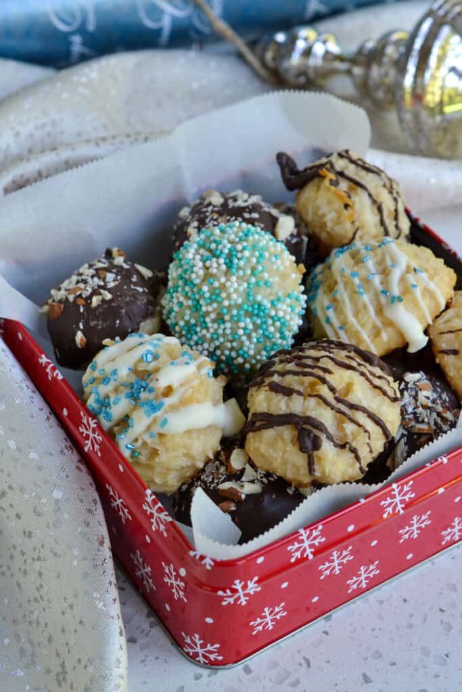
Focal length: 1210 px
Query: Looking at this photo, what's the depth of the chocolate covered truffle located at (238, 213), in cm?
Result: Roughly 38.1 centimetres.
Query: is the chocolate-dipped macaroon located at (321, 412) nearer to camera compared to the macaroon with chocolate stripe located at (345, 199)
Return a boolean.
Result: True
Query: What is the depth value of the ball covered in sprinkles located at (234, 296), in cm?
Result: Roughly 35.5 centimetres.
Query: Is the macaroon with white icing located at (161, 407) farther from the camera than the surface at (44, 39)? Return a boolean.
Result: False
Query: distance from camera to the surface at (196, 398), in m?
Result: Roughly 0.332 metres.
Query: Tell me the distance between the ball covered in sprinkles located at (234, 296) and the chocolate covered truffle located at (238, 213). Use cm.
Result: Roughly 3.8 centimetres.
